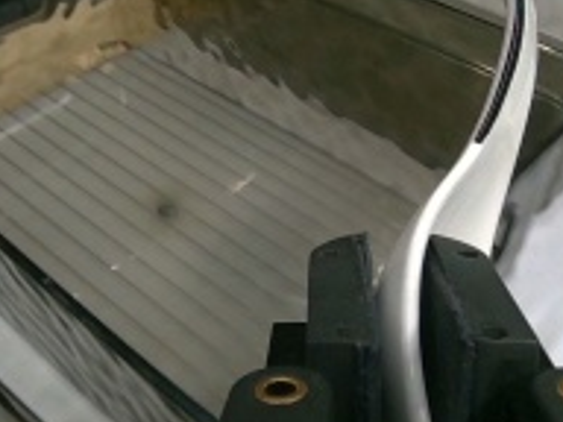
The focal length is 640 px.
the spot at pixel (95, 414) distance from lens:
21.2 cm
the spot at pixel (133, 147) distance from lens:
30.9 cm
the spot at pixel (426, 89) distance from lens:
25.7 cm
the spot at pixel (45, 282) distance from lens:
15.7 cm
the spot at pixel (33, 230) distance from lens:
27.3 cm
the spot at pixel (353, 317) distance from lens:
8.2 cm
